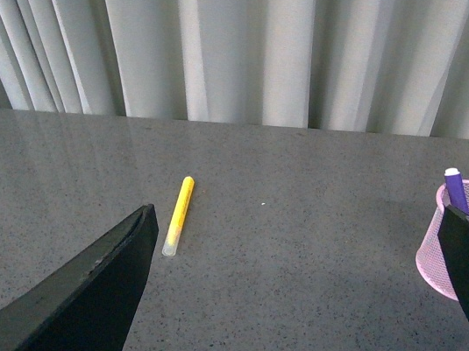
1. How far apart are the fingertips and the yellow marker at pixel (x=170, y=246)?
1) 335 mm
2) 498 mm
1)
